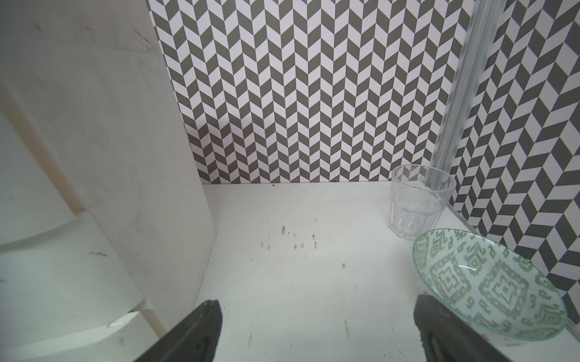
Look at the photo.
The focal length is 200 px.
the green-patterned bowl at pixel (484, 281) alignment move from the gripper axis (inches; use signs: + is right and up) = 7.9, -3.9
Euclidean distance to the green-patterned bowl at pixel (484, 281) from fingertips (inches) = 9.6
